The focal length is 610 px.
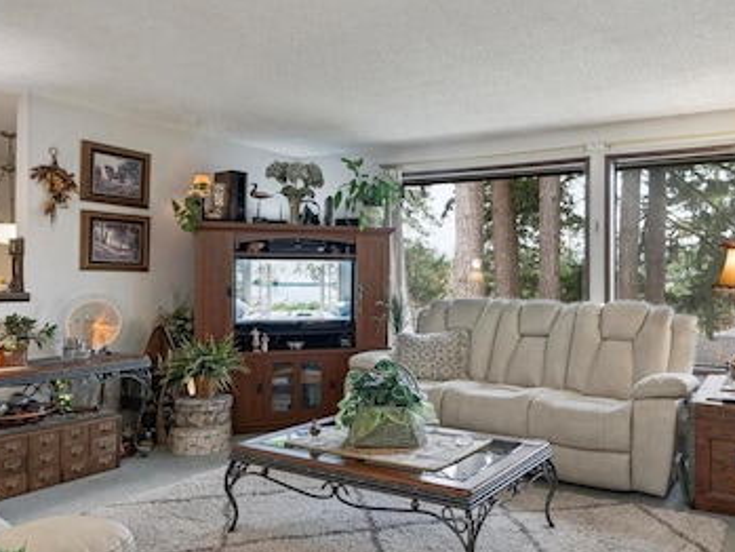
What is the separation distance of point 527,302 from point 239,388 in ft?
7.35

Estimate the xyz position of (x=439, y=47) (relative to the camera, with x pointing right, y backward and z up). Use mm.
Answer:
(372, -3014, 1152)

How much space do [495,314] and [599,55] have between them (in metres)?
1.99

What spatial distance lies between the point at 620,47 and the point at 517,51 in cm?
52

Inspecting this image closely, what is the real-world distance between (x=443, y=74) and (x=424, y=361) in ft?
6.31

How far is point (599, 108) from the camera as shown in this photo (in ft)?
12.8

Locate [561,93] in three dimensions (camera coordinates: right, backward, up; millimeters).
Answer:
(1225, -3647, 1150)

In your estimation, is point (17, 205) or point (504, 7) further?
point (17, 205)

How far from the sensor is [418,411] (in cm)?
274

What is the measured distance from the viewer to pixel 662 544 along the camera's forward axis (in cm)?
254

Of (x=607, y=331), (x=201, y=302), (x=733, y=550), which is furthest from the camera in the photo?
(x=201, y=302)

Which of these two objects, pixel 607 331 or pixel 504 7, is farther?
pixel 607 331

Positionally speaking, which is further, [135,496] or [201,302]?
[201,302]

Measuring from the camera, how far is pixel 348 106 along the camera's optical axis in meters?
4.21

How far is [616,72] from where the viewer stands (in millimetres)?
3199

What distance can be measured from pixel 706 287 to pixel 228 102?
359 centimetres

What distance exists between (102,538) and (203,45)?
93.2 inches

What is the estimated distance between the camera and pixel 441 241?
550 cm

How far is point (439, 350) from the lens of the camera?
4.25 metres

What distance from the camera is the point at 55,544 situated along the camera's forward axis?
1632 mm

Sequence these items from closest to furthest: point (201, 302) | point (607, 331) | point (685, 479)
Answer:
point (685, 479), point (607, 331), point (201, 302)

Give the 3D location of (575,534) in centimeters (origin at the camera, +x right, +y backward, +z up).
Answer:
(97, -270, -119)

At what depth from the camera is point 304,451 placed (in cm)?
278
